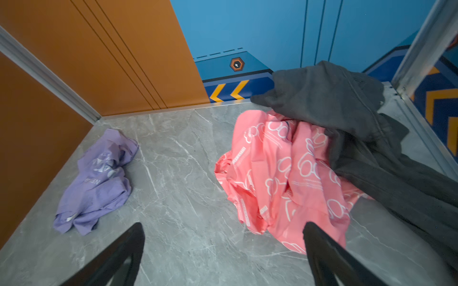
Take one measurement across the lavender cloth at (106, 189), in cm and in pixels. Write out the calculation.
Actual span ≈ 16.7 cm
Endpoints: (77, 176), (127, 198)
Span in pixels = √((127 - 77)² + (198 - 176)²) = 55 px
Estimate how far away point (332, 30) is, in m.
0.402
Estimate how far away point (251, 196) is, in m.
0.281
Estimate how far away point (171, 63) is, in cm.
53.4
